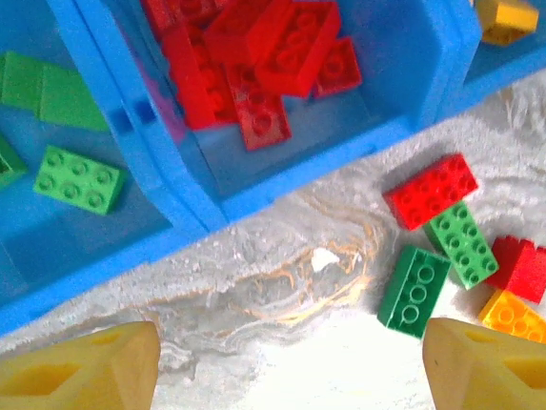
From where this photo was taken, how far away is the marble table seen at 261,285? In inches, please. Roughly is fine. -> 11 in
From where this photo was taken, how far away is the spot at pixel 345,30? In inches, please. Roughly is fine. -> 10 in
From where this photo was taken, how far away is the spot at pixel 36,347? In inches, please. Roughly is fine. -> 11 in
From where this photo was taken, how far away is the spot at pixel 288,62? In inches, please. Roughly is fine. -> 9 in
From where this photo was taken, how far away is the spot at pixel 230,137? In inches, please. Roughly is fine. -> 11 in
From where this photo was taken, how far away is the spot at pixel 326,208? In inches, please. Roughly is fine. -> 11 in
